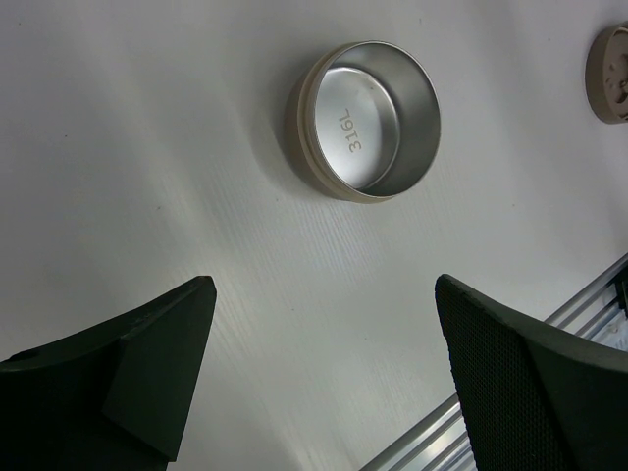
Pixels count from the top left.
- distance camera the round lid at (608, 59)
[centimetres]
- Roughly 44.0 cm
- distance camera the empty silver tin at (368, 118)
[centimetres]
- Roughly 32.1 cm
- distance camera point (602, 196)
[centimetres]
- Roughly 48.5 cm
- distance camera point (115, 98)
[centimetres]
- Roughly 24.5 cm
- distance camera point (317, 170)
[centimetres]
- Roughly 26.9 cm
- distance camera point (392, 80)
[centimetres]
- Roughly 30.8 cm
